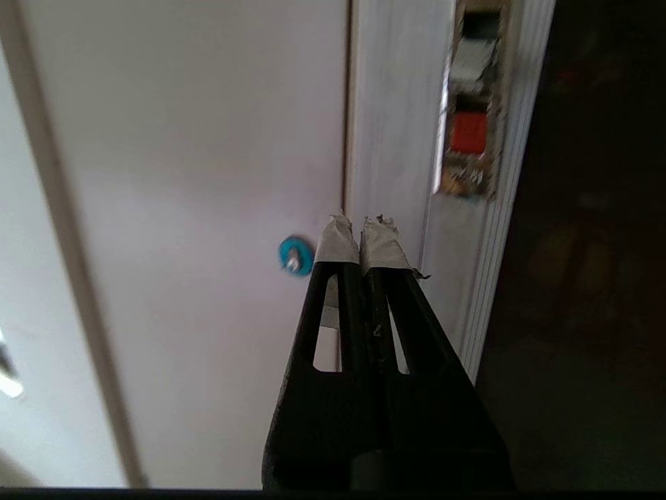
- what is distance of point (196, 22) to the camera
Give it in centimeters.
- 46.2 cm
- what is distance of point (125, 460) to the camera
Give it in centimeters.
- 100.0 cm
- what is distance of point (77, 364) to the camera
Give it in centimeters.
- 87.9 cm
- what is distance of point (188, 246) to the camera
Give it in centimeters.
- 60.8 cm
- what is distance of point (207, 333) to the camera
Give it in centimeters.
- 66.2 cm
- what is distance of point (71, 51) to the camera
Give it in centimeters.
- 56.4 cm
